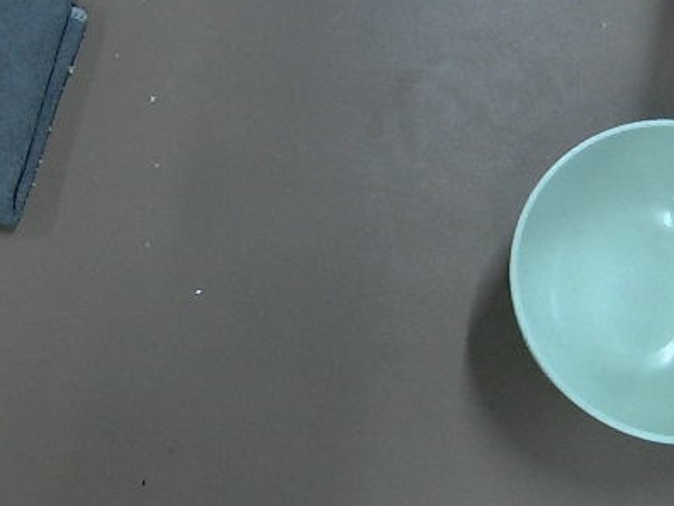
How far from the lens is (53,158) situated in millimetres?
396

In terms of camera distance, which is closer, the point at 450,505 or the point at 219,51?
the point at 450,505

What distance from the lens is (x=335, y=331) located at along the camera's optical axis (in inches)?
14.70

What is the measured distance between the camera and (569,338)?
35.3 cm

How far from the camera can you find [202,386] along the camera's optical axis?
36.9 centimetres

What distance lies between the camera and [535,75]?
398 mm

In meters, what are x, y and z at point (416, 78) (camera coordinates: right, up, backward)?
(0.040, 0.088, -0.400)

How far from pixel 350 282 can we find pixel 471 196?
0.073 meters

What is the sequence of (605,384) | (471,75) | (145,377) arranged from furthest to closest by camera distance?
(471,75) > (145,377) > (605,384)

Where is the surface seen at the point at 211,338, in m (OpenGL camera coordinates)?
(-0.060, -0.041, -0.374)

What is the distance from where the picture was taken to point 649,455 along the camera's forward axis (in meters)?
0.357

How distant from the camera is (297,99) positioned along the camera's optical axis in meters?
0.399

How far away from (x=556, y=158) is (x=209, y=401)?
20.5 centimetres

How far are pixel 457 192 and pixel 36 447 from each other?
23.5 cm

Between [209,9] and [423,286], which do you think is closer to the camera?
[423,286]

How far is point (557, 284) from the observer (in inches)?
14.12

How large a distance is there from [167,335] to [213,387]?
0.034m

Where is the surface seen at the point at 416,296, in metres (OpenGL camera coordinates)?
(0.038, -0.021, -0.376)

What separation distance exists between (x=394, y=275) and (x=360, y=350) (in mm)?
40

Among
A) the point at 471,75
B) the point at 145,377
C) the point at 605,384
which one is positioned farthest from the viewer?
the point at 471,75

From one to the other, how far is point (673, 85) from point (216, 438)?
28.3 centimetres

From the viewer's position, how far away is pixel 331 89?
399 millimetres

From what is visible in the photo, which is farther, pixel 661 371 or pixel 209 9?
pixel 209 9
